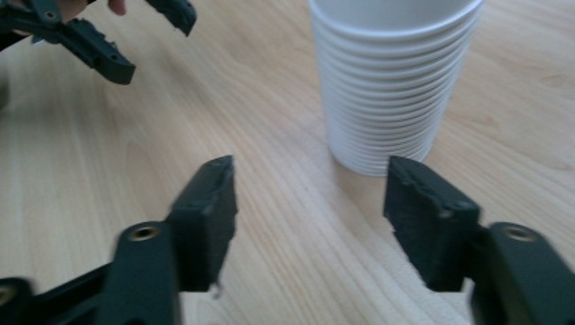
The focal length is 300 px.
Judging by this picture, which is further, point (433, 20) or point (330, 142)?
point (330, 142)

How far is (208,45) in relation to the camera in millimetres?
318

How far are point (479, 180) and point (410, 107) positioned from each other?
82mm

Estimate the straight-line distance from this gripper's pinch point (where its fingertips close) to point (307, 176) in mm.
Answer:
96

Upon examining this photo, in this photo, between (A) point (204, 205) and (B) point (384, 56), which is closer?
(A) point (204, 205)

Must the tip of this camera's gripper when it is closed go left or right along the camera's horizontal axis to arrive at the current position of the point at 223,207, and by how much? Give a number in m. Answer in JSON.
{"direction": "left", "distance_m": 0.026}

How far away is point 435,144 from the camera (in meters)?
0.20

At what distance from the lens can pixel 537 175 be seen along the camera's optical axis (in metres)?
0.18

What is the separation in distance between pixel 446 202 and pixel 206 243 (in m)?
0.06

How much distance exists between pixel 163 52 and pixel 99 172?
15.6 cm

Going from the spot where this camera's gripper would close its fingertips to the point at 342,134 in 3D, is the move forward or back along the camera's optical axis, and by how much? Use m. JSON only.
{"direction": "forward", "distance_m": 0.065}

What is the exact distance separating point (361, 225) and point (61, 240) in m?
0.22

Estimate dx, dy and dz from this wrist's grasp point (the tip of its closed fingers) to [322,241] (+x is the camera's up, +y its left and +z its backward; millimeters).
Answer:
(-42, -13, -69)

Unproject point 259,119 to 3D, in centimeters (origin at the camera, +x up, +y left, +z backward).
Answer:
(3.5, 2.3, -24.6)

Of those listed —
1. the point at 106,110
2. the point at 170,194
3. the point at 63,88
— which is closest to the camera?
the point at 170,194

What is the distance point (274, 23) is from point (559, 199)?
0.28 meters

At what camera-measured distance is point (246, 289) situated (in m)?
0.17

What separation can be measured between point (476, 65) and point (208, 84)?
0.23 m

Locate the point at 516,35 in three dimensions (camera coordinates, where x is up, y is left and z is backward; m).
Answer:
(0.103, -0.185, -0.237)

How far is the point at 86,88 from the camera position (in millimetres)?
324

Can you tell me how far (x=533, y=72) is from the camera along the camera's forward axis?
0.705 feet

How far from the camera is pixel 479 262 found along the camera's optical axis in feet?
0.22

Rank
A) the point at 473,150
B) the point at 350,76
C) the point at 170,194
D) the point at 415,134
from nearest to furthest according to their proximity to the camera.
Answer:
the point at 350,76 < the point at 415,134 < the point at 473,150 < the point at 170,194

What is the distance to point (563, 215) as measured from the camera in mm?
162

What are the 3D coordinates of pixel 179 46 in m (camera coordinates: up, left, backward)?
(0.130, 0.120, -0.328)

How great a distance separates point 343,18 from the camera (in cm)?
11.4
